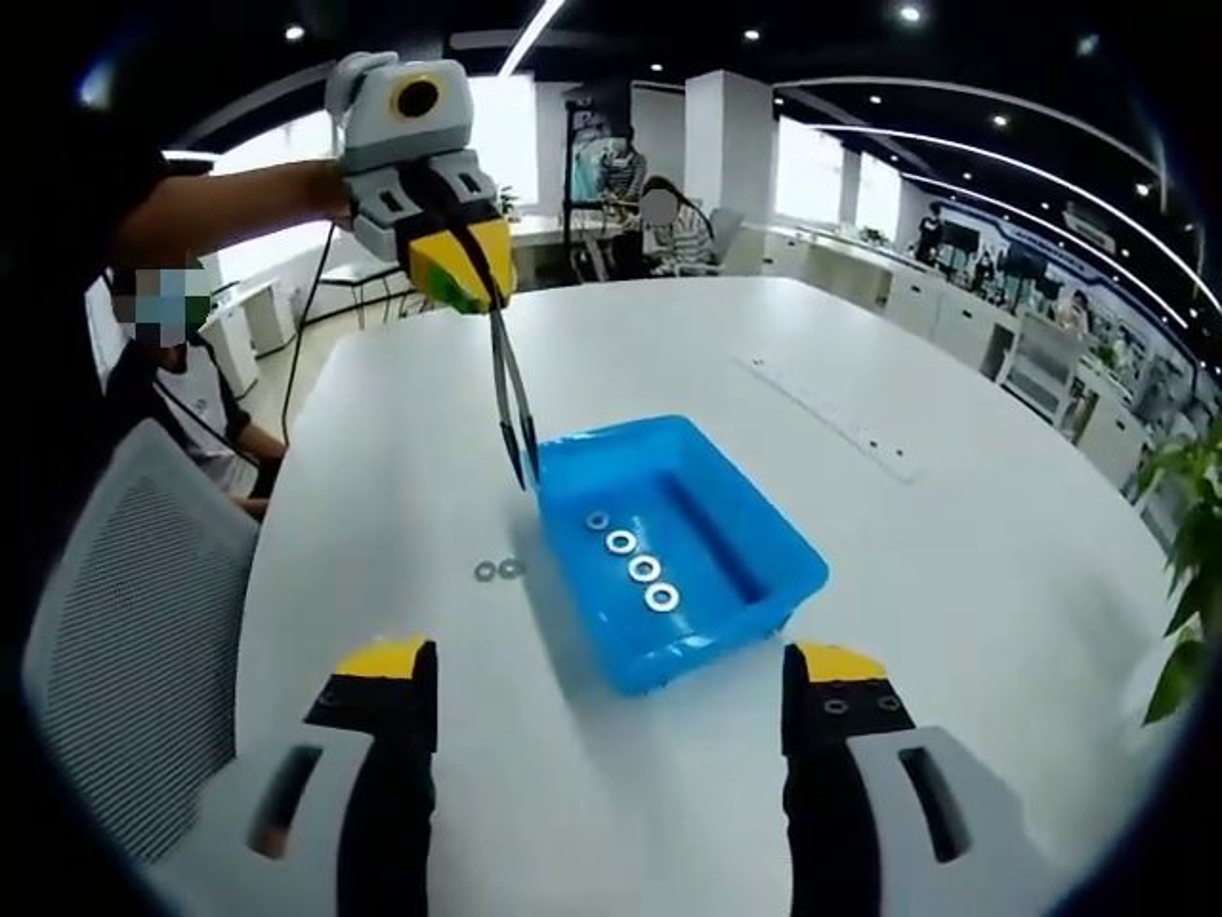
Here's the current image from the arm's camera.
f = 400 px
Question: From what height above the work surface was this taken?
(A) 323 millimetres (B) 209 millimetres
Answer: (B) 209 millimetres

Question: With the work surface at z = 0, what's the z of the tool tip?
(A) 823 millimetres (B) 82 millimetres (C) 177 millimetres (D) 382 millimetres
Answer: (B) 82 millimetres

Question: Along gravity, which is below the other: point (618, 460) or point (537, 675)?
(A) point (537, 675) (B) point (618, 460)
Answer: (A) point (537, 675)

